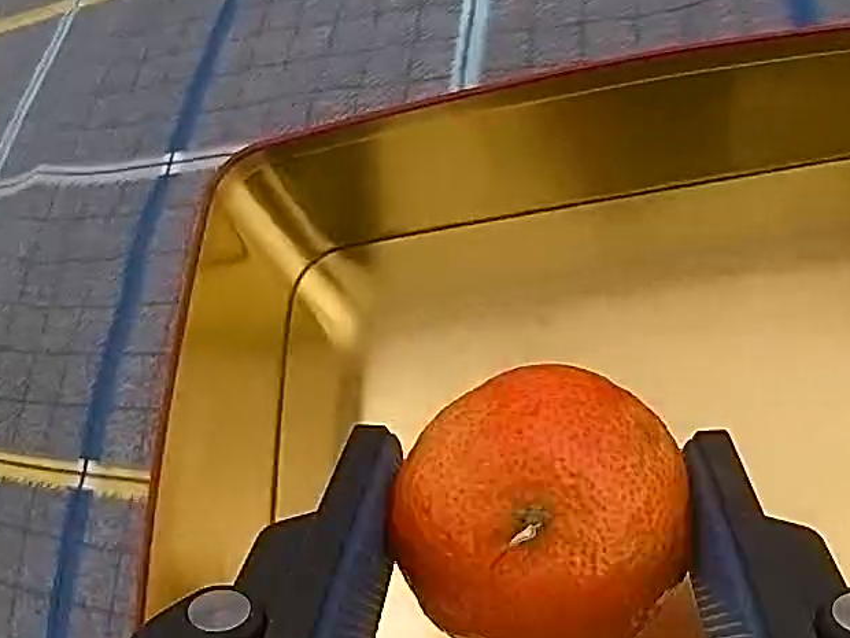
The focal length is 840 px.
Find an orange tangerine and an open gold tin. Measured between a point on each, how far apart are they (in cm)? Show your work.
Orange tangerine: at (535, 469), depth: about 9.9 cm
Open gold tin: at (672, 126), depth: about 19.1 cm
Offset across the image: about 6.1 cm
Depth offset = 19.1 - 9.9 = 9.2 cm
Distance = sqrt(offset across the image^2 + depth offset^2) = sqrt(6.1^2 + 9.2^2) = 11.0 cm
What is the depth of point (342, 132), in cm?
18.4
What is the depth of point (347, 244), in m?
0.22
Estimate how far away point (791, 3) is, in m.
0.24
